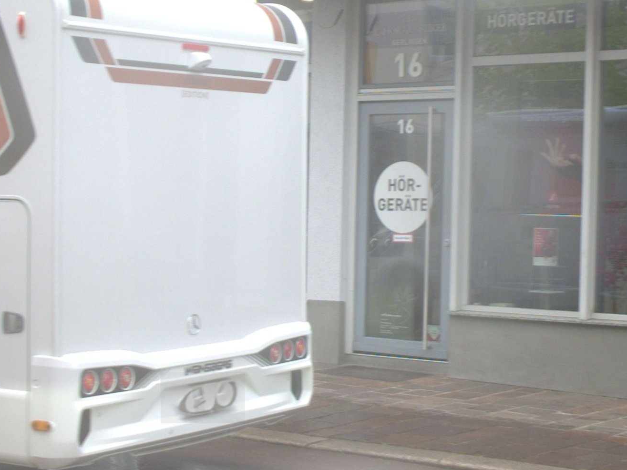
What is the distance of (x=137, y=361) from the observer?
7448mm

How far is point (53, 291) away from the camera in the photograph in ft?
24.6

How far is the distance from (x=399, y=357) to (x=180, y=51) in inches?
258

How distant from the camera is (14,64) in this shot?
7.55 metres

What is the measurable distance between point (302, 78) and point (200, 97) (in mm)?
899

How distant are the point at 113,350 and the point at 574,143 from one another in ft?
21.8

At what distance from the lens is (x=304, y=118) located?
867cm

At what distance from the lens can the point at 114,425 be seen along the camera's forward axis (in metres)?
7.29

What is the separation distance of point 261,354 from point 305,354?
1.13ft

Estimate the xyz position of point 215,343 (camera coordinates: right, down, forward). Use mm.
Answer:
(-479, 526, 7956)

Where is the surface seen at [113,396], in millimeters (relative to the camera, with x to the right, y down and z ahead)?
(-898, 721, 7324)

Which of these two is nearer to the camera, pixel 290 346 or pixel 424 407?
pixel 290 346

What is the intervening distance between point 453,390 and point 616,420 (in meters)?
1.61

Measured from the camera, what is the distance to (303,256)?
864cm

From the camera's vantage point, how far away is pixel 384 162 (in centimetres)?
1394

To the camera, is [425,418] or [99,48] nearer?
[99,48]

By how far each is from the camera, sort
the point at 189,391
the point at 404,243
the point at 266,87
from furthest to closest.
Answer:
the point at 404,243, the point at 266,87, the point at 189,391

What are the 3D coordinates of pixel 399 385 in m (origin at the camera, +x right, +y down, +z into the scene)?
(0.68, 1.19, 13.01)

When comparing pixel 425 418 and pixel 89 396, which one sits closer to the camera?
pixel 89 396

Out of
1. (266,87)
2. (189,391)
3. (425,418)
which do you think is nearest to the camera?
(189,391)

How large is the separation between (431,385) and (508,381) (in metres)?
0.61

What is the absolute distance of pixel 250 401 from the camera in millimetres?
8151

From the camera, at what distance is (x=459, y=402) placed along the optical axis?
12272 millimetres
